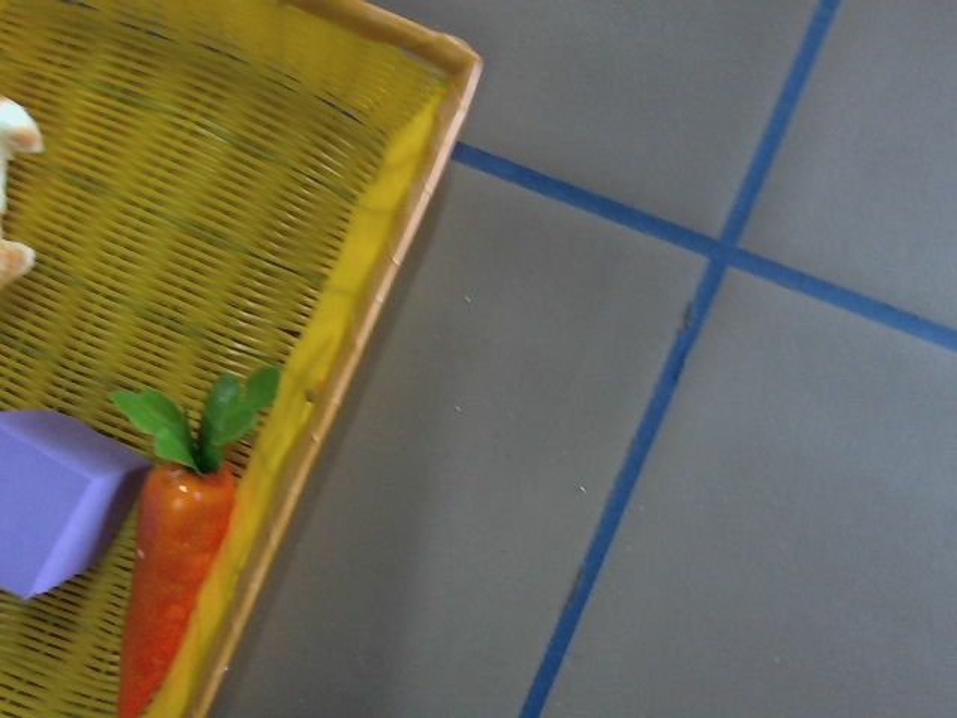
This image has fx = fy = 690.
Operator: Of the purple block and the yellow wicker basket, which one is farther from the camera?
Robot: It's the yellow wicker basket.
